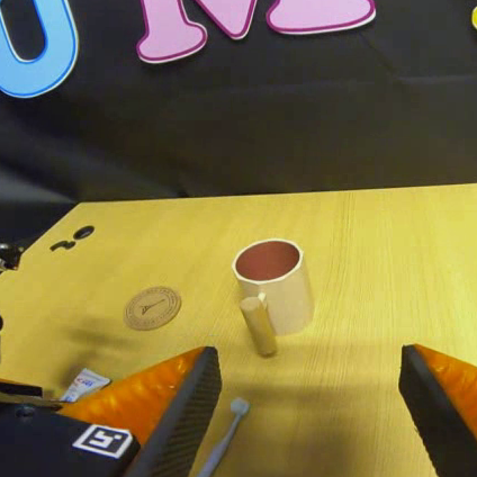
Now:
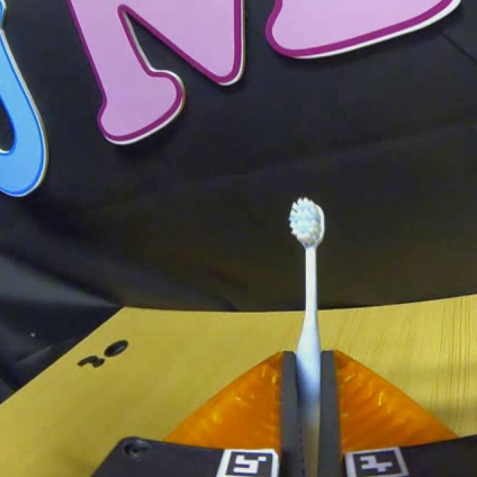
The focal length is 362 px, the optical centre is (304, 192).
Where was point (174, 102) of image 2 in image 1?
[199, 43]
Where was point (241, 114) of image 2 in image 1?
[238, 55]
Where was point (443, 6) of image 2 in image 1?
[364, 19]
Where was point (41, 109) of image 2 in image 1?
[79, 31]
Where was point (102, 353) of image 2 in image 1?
[72, 237]
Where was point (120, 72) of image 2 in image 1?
[165, 18]
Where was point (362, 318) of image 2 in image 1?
[284, 200]
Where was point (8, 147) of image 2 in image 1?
[32, 57]
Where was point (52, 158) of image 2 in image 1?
[76, 67]
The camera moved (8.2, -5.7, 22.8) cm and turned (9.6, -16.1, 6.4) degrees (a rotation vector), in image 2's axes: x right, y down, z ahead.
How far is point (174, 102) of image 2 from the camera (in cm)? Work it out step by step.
In image 1: (199, 43)
Lens distortion: too large to triangulate
Depth ≈ 30.9 cm
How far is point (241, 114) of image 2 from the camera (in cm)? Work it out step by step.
In image 1: (238, 55)
Lens distortion: too large to triangulate
Depth ≈ 30.4 cm
